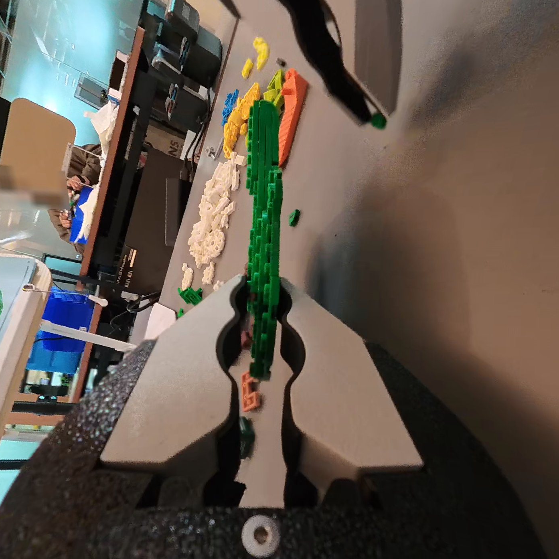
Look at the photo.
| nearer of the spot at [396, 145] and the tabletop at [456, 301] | the tabletop at [456, 301] |
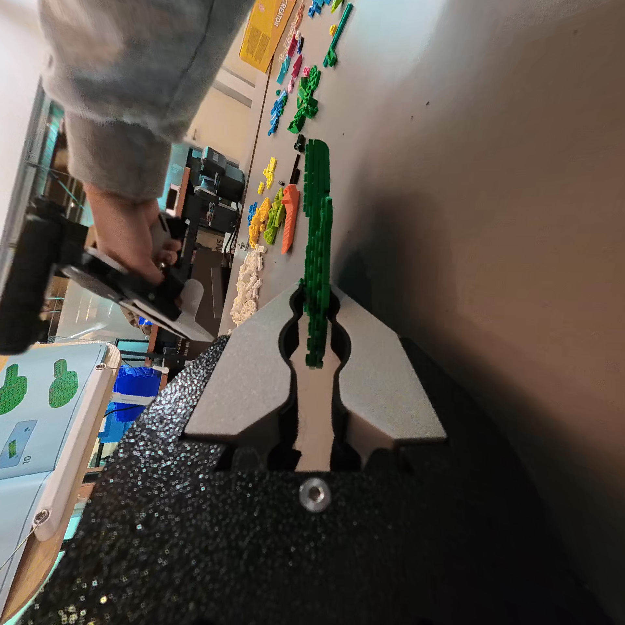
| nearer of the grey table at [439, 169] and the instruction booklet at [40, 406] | the grey table |
